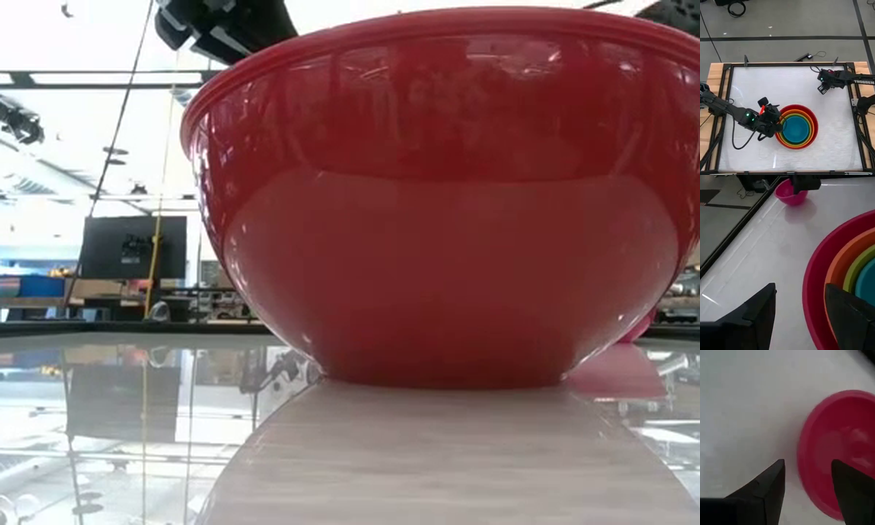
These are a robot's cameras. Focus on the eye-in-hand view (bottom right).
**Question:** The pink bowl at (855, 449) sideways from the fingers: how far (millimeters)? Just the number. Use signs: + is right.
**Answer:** 63

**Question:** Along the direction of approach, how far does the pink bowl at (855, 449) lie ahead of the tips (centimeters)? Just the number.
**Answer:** 7.3

